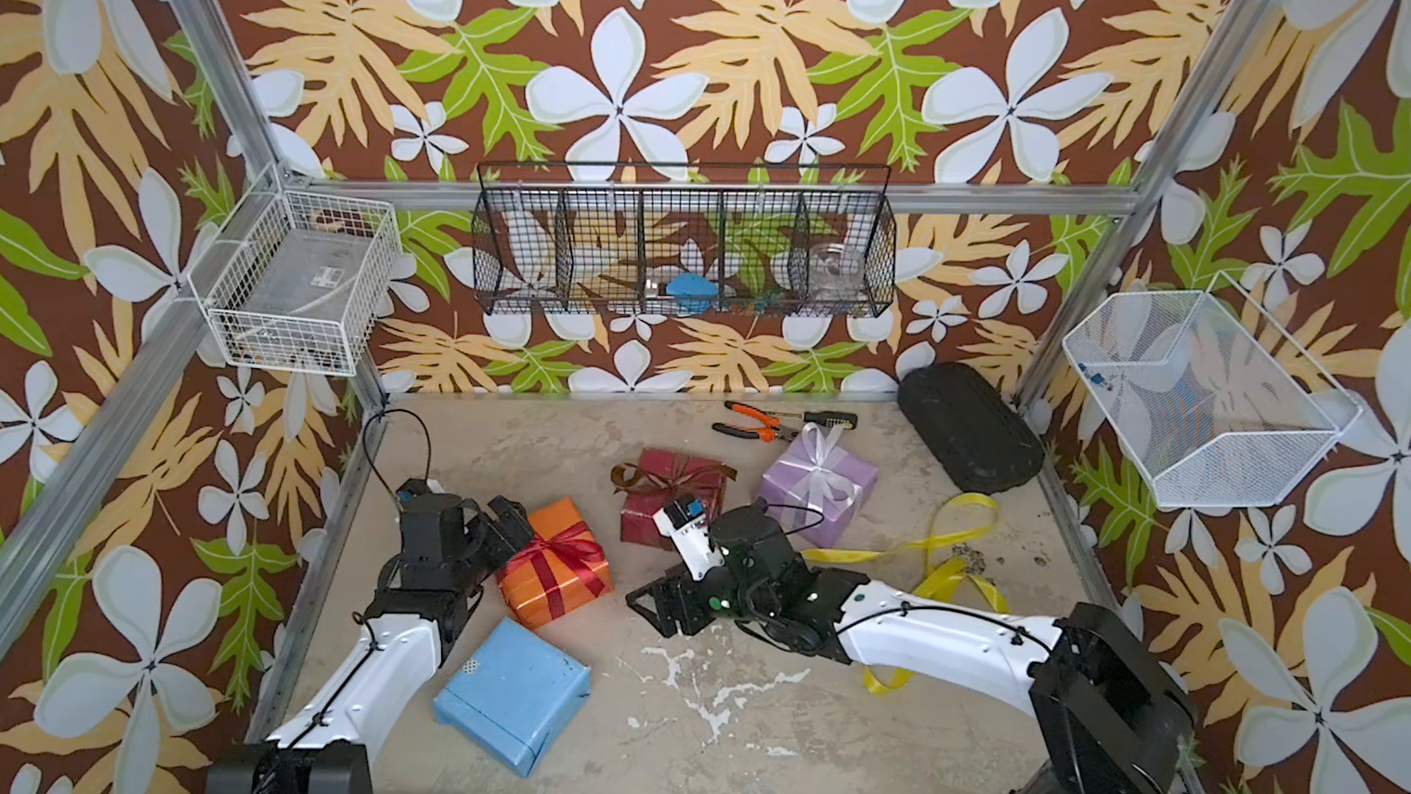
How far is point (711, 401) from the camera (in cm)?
124.4
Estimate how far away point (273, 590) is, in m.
0.961
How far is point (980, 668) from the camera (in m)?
0.510
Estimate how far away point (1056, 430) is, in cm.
119.6
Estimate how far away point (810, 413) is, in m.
1.192
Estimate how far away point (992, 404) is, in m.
1.140
